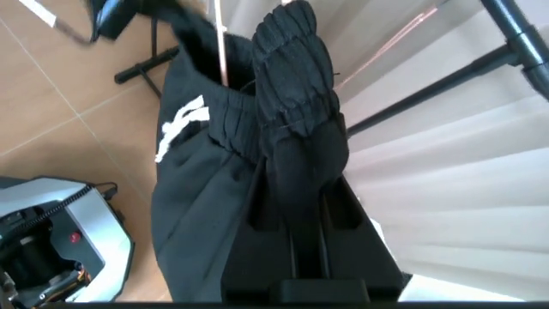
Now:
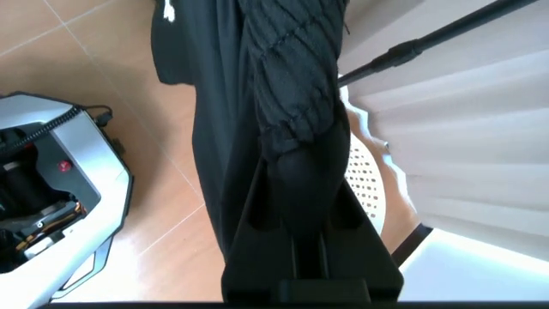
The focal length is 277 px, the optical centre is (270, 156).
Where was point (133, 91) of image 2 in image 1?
[133, 167]
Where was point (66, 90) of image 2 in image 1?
[73, 171]
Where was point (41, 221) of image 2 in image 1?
[44, 293]
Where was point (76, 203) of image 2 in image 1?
[79, 272]
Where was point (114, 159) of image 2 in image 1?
[118, 228]
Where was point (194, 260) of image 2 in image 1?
out of view
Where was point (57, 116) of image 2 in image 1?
[72, 194]
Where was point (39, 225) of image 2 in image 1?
[42, 296]
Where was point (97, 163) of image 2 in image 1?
[104, 232]
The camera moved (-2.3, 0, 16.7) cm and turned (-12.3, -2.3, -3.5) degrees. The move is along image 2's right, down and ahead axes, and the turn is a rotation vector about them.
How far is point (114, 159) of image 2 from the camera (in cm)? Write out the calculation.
Same point in image 1: (118, 228)
Lens distortion: small
Without the rotation = (118, 228) rotated by (12.3, 2.3, 3.5) degrees = (134, 158)
Shift in x = 134 − 114 = 20 px
Pixels from centre = 134 − 270 = -136 px
Depth = (focal length × move right − pixels from centre × move ahead) ÷ shift = (277 × (-2.3) − (-136) × 16.7) ÷ 20 = (-637.1 − (-2271.2)) ÷ 20 = 1634.1 ÷ 20 = 81.7 cm
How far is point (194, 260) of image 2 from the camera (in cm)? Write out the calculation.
Same point in image 1: out of view, so can't triangulate
Depth ≈ 115.7 cm
